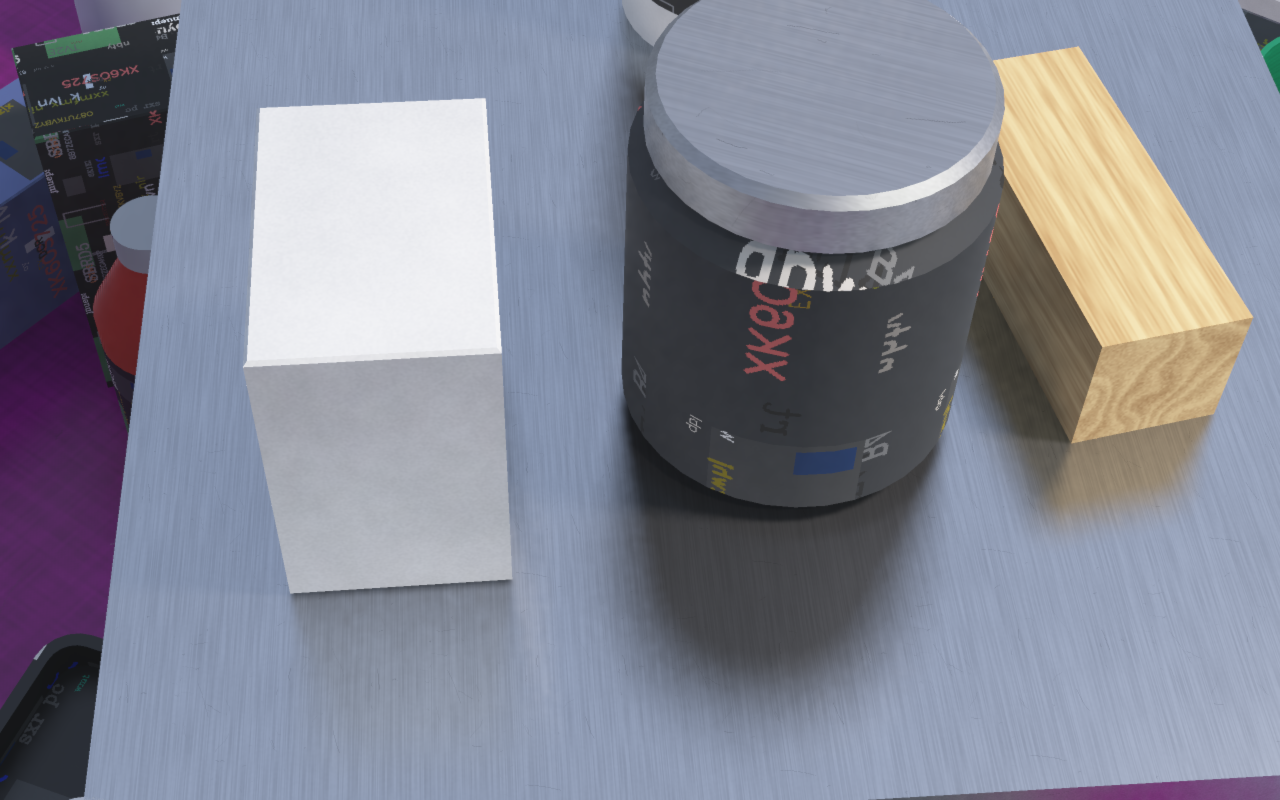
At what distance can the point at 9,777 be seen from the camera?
2.390 ft

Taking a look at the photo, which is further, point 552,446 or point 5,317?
point 5,317

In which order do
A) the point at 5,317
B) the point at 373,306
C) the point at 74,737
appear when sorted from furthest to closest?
the point at 5,317 → the point at 74,737 → the point at 373,306

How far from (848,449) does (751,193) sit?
0.073m

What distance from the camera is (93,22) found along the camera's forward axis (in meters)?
0.945

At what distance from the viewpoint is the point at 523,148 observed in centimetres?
48.8

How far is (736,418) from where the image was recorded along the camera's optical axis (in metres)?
0.389

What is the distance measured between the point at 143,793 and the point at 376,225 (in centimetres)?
12.0

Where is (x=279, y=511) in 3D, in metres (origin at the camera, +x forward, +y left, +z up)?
(0.374, 0.072, -0.022)

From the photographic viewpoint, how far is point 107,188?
77.3cm

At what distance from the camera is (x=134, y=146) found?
76.2 centimetres

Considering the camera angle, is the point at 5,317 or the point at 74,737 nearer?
the point at 74,737

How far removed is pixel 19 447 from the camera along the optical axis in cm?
83.6

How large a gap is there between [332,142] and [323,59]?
0.138 metres

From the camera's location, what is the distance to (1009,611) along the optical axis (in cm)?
39.9

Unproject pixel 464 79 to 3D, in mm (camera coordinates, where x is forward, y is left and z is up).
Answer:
(504, 47, 86)

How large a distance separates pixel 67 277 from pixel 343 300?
0.577 meters
